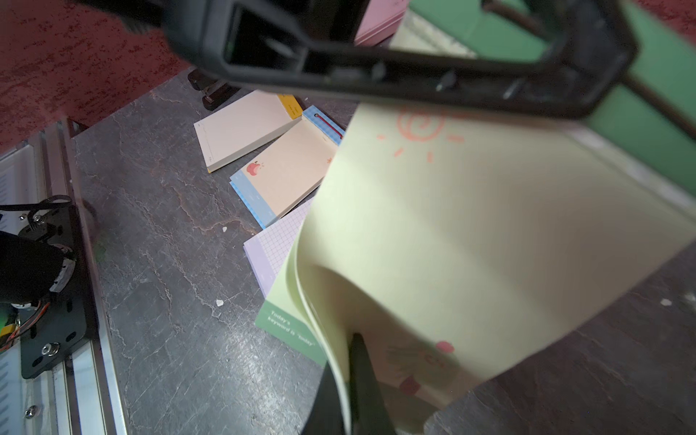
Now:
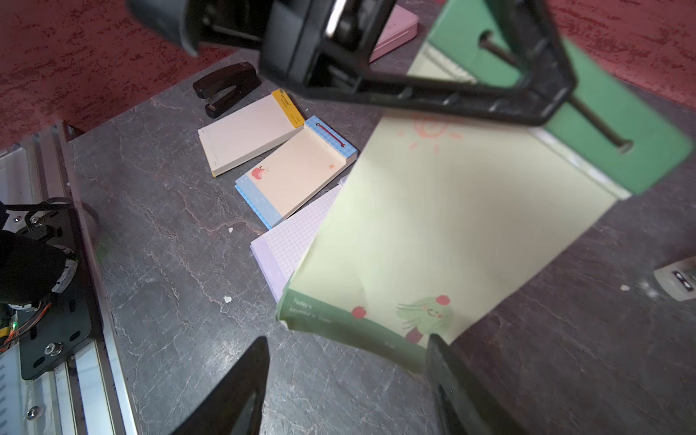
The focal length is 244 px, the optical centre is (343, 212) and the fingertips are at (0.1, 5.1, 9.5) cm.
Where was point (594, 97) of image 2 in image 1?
[665, 74]
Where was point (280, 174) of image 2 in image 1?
[275, 170]
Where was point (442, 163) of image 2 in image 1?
[439, 175]
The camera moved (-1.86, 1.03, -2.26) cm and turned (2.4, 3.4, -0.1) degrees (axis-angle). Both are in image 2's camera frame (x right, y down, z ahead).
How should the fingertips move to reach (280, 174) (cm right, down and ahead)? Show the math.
Same point in image 1: (275, 170)
Lens distortion: small
With the camera's turn undone = (275, 170) rotated by (-2.4, -3.4, 0.1) degrees = (260, 180)
Parallax in x = 260 - 280 = -20 px
Pixels from centre = 260 - 343 = -83 px
Depth = (focal length * move right - pixels from centre * move ahead) / parallax = (244 * (-1.86) - (-83) * (-2.26)) / (-20) = (-453.84 - 187.58) / (-20) = -641.42 / (-20) = 32.1 cm
Right of the camera ~ -8.3 cm
Down from the camera ~ -4.7 cm
Offset = (right, down, depth) - fingertips = (-8.3, -4.7, 32.1) - (0.1, 5.1, 9.5) = (-8.4, -9.8, 22.6) cm
Between the fingers? no
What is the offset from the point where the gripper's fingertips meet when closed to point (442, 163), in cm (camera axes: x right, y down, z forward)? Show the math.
Same point in image 1: (439, 175)
Lens distortion: small
With the camera's turn undone = (439, 175) rotated by (-2.4, -3.4, 0.1) degrees = (422, 186)
Parallax in y = 186 - 163 = 23 px
Pixels from centre = 186 - 212 = -26 px
Depth = (focal length * move down - pixels from centre * move ahead) / parallax = (244 * 1.03 - (-26) * (-2.26)) / 23 = (251.32 - 58.76) / 23 = 192.56 / 23 = 8.4 cm
Right of the camera = (x - centre x) * depth / focal length = (442 - 343) * 8.4 / 244 = 3.4 cm
Down from the camera = (y - centre y) * depth / focal length = (163 - 212) * 8.4 / 244 = -1.7 cm
Offset = (right, down, depth) - fingertips = (3.4, -1.7, 8.4) - (0.1, 5.1, 9.5) = (3.3, -6.8, -1.1) cm
Between the fingers? no
